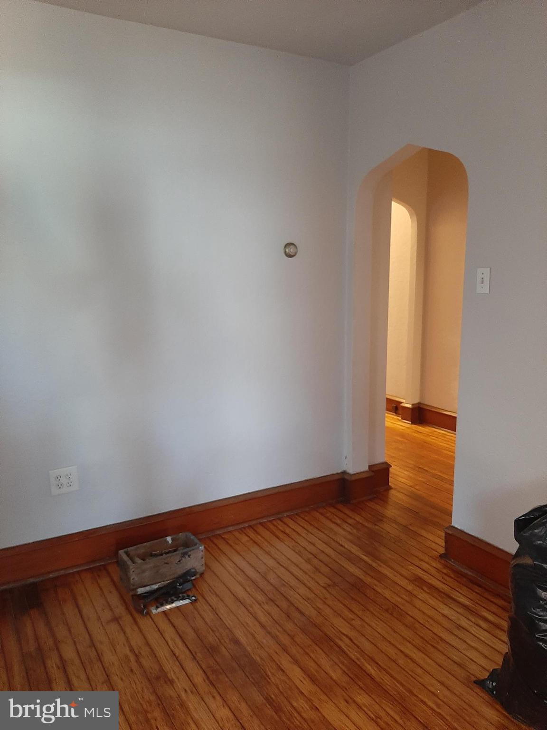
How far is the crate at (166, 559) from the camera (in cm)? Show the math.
Endpoints: (119, 574), (203, 549)
Actual span ~ 41.4 cm
Apparent span = sqrt((203 - 119)**2 + (574 - 549)**2) = 88 px
Focal length ~ 550 px
Depth = focal length * actual span / apparent span = 550 * 41.4 / 88 = 258.8 cm
